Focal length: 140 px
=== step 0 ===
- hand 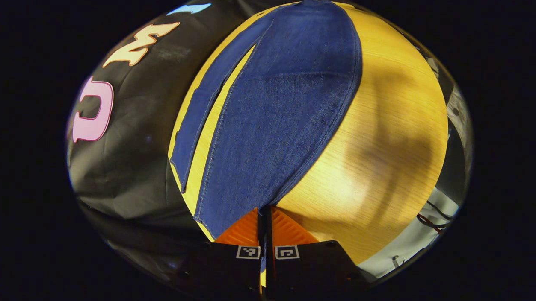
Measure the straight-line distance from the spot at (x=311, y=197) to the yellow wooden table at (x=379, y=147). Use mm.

About 75mm.

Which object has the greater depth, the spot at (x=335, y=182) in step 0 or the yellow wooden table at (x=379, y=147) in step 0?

The spot at (x=335, y=182) in step 0.

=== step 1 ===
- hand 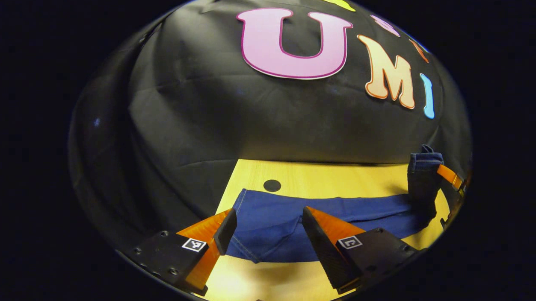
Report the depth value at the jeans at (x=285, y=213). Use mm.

About 305mm.

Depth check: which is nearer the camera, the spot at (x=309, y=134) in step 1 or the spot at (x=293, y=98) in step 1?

The spot at (x=293, y=98) in step 1.

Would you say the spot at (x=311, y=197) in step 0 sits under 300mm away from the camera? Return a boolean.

True

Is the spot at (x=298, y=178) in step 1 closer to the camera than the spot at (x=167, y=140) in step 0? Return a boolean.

True

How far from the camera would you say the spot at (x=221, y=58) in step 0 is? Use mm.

About 311mm.

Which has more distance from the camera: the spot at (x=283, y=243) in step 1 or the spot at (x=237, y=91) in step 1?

The spot at (x=237, y=91) in step 1.

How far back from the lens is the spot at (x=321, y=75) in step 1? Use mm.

About 290mm.

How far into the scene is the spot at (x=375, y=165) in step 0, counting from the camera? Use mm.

About 79mm.

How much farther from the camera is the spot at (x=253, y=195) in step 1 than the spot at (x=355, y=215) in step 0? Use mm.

284mm.

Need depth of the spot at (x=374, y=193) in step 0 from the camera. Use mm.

About 75mm.

